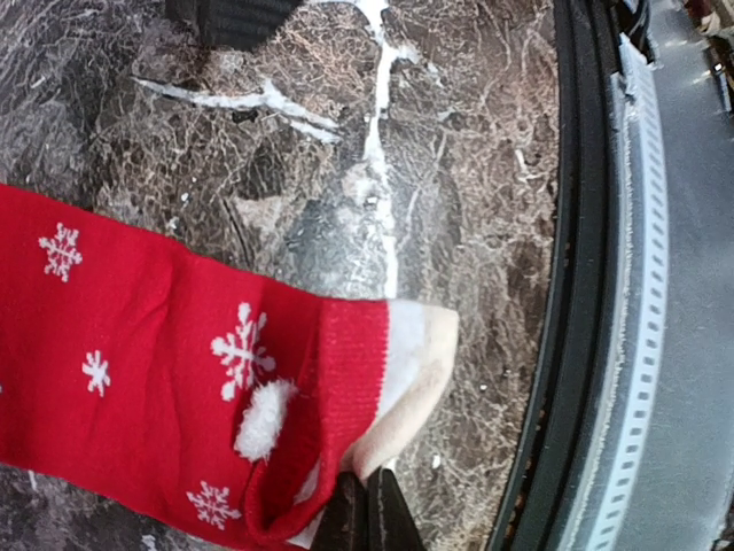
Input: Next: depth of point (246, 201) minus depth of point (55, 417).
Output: 0.035 m.
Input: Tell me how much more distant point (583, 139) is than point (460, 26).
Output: 0.028 m.
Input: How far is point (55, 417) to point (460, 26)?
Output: 0.219 m.
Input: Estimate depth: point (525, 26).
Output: 0.179 m.
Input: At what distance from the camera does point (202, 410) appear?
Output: 0.088 m.
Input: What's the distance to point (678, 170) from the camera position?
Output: 0.238 m.
